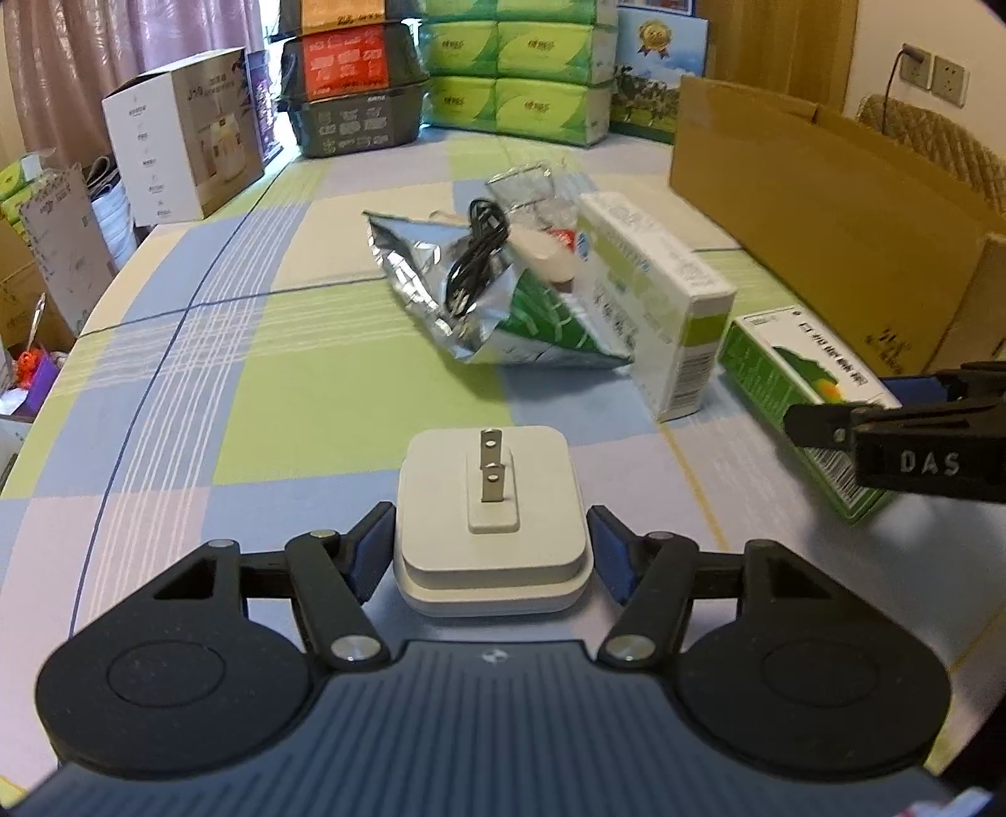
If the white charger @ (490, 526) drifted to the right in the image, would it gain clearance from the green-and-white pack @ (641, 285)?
No.
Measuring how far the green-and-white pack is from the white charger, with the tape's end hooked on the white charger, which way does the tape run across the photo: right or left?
Right.
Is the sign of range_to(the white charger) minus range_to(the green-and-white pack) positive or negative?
Negative.
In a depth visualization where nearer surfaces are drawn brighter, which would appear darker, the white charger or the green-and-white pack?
The green-and-white pack.
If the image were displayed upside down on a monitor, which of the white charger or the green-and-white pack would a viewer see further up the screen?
The white charger.
